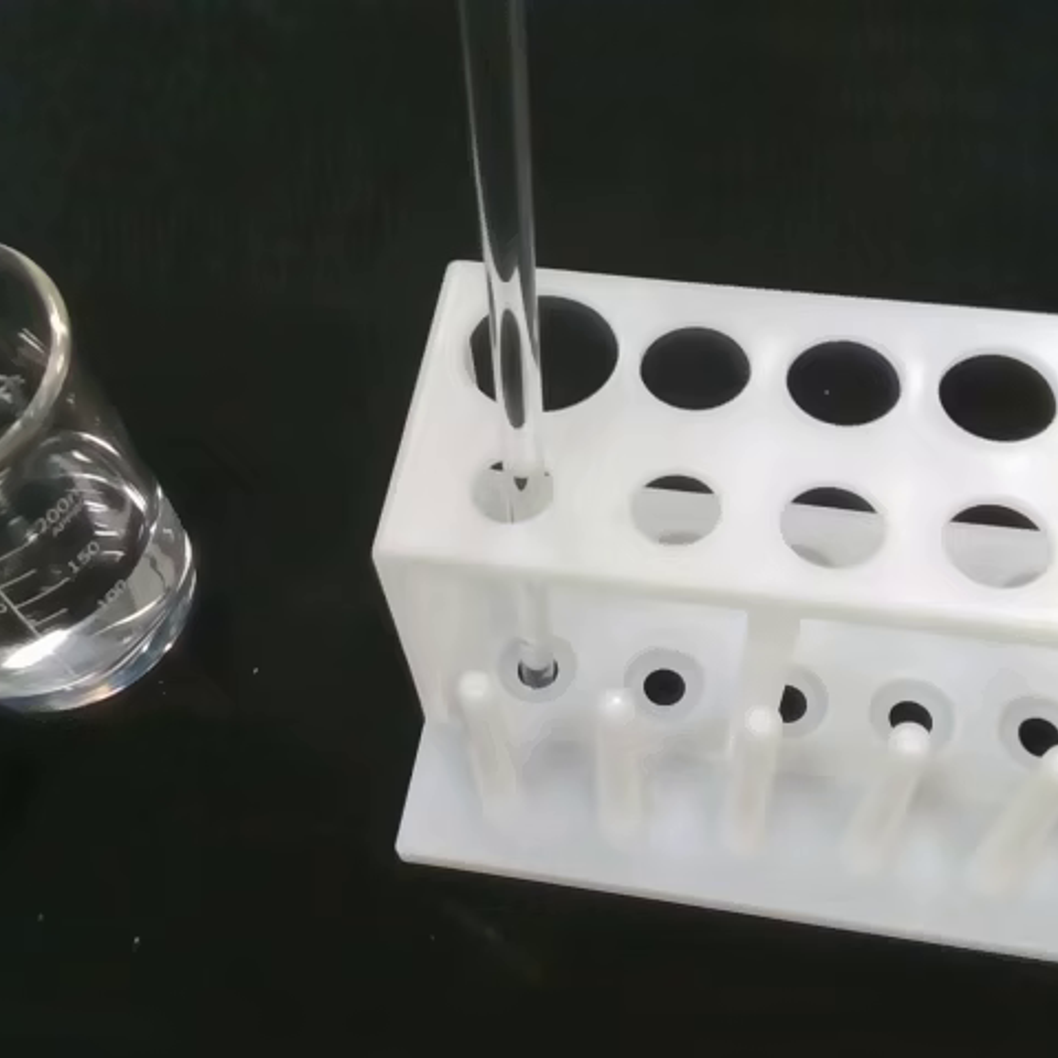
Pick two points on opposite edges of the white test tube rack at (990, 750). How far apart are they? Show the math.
True size ≈ 13.1 cm
Edge pixels: (802, 920), (858, 301)
Size in the image = √((858 - 802)² + (920 - 301)²) = 622 px
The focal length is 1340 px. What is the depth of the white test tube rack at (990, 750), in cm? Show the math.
Distance = focal length × true size / size in the image = 1340 × 13.1 / 622 = 28.2 cm
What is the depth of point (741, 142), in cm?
41.3
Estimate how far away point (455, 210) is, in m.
0.404
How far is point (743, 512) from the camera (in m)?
0.242
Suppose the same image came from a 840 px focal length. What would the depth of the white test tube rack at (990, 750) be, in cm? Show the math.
Distance = focal length × true size / size in the image = 840 × 13.1 / 622 = 17.7 cm
